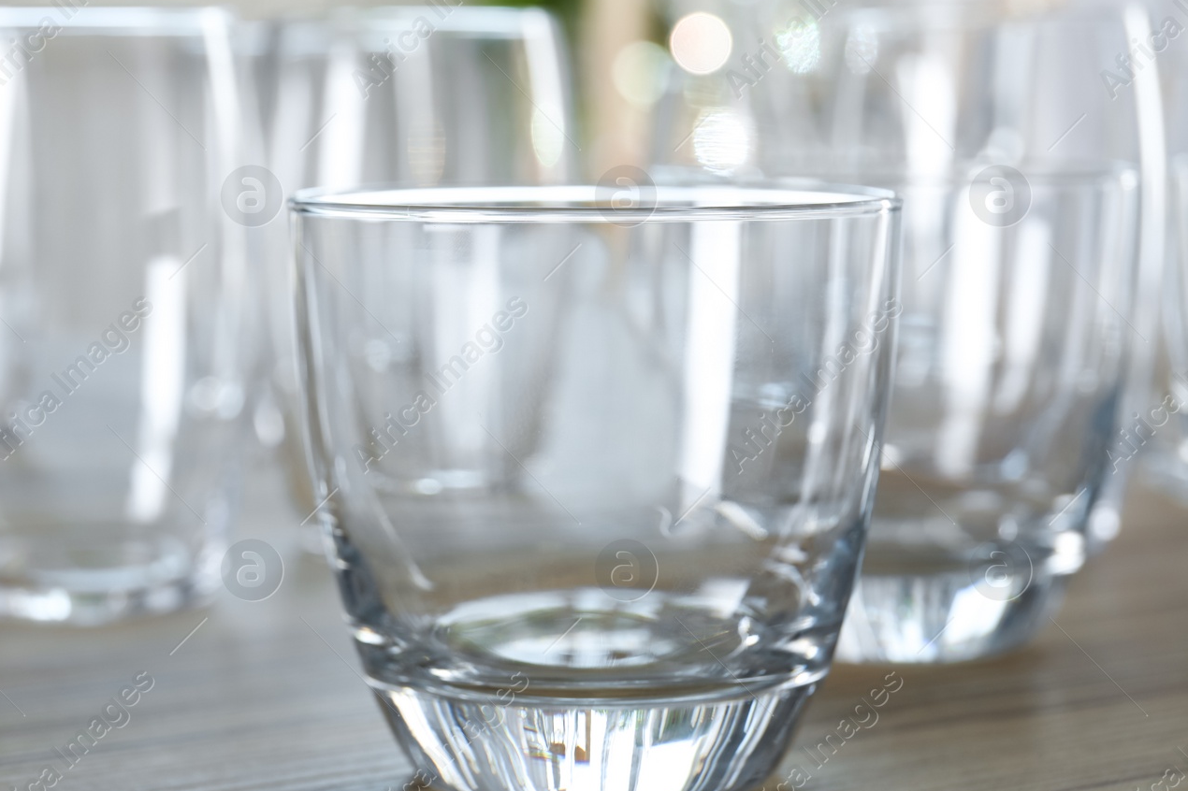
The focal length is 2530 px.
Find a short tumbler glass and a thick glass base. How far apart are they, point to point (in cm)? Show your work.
Short tumbler glass: at (594, 471), depth ≈ 36.6 cm
Thick glass base: at (594, 745), depth ≈ 34.9 cm
Gap in the image plane ≈ 3.7 cm
Depth gap = 36.6 - 34.9 = 1.7 cm
Total distance = √(gap in the image plane² + depth gap²) = √(3.7² + 1.7²) = 4.1 cm
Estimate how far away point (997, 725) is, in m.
0.398
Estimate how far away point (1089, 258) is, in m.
0.426
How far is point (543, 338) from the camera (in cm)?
36.2
